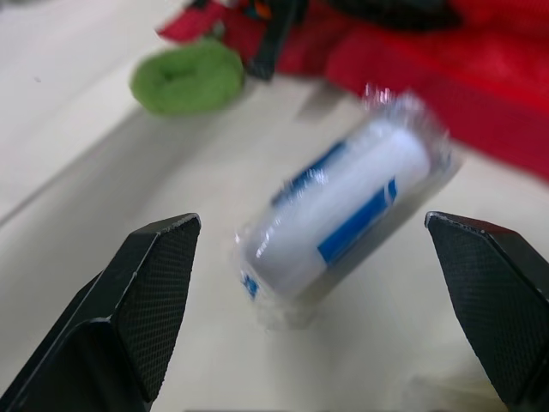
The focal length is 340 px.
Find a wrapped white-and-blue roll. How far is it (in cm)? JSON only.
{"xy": [343, 215], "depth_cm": 12.6}
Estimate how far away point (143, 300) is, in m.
0.065
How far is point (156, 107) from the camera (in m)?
0.203
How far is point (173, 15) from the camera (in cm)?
27.5
